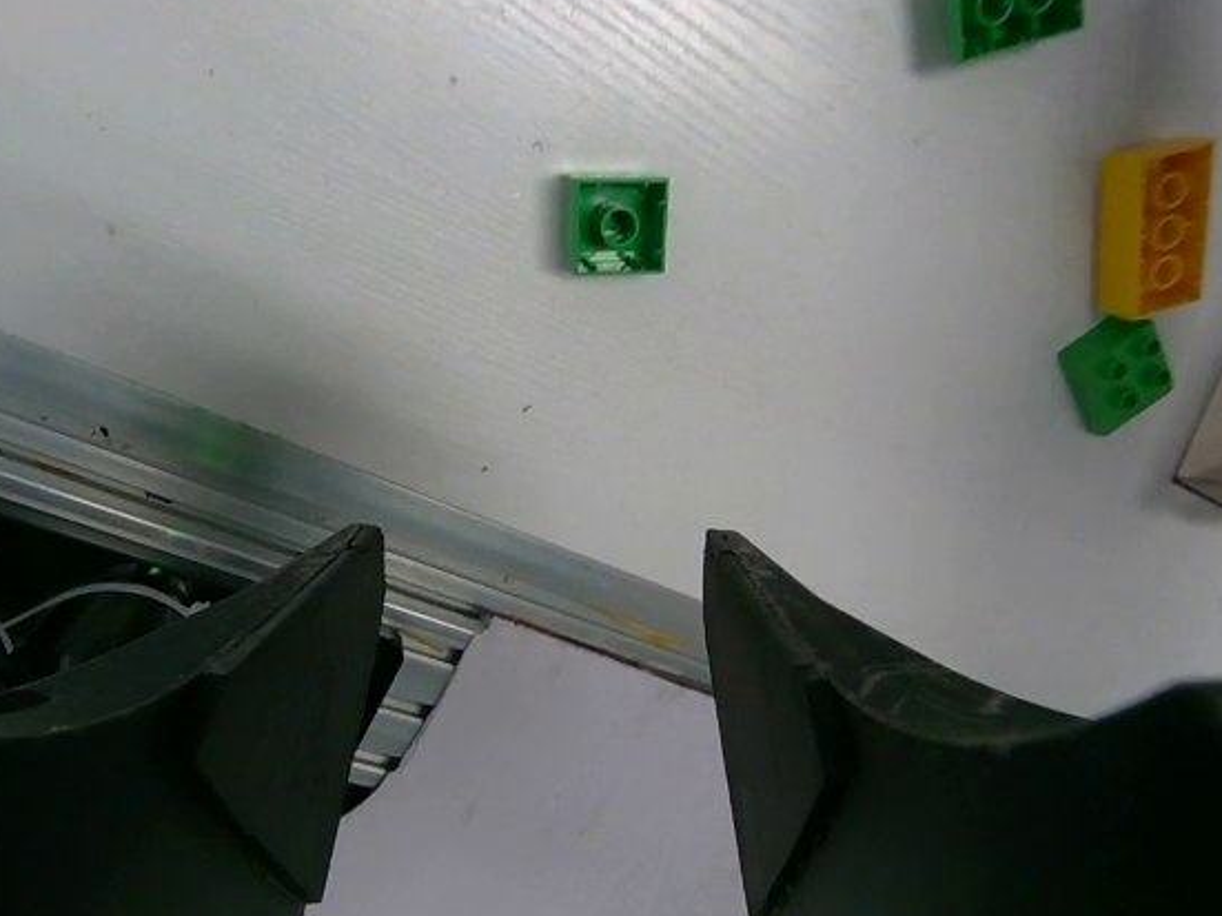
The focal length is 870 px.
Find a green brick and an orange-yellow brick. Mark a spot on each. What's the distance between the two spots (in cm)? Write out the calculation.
Green brick: at (1112, 364), depth: about 35.1 cm
Orange-yellow brick: at (1156, 185), depth: about 32.7 cm
Offset across the image: about 6.6 cm
Depth offset = 35.1 - 32.7 = 2.4 cm
Straight-line distance = sqrt(offset across the image^2 + depth offset^2) = sqrt(6.6^2 + 2.4^2) = 7.0 cm
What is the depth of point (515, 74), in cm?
28.5
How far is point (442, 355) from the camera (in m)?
0.316
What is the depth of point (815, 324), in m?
0.341
